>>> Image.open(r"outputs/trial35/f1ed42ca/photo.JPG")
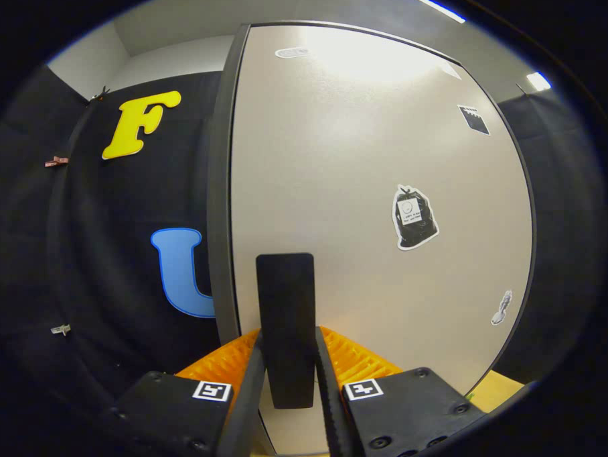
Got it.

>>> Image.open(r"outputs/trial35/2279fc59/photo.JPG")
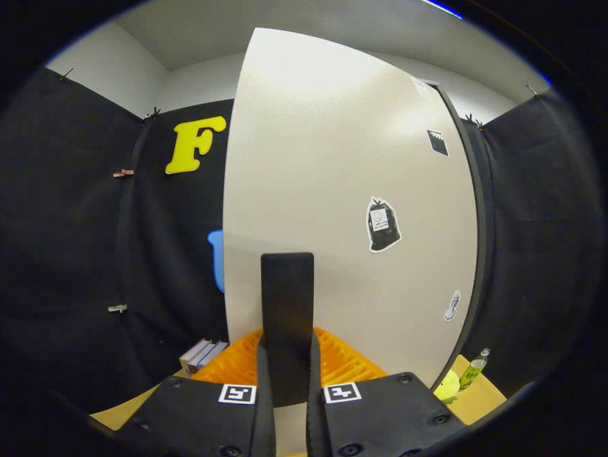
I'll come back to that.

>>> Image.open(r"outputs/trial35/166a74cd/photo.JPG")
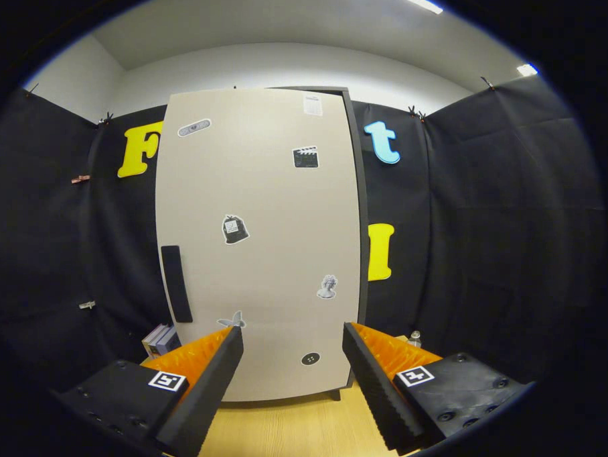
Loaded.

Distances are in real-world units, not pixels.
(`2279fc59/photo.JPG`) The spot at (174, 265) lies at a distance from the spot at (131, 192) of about 45 centimeters.
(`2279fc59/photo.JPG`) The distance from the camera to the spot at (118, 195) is 75 centimeters.
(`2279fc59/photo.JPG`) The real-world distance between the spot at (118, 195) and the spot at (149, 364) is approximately 96 centimeters.
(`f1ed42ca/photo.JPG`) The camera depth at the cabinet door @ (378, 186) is 15 centimeters.
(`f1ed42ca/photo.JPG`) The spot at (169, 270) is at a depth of 57 centimeters.
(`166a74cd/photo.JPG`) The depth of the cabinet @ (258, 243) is 28 centimeters.
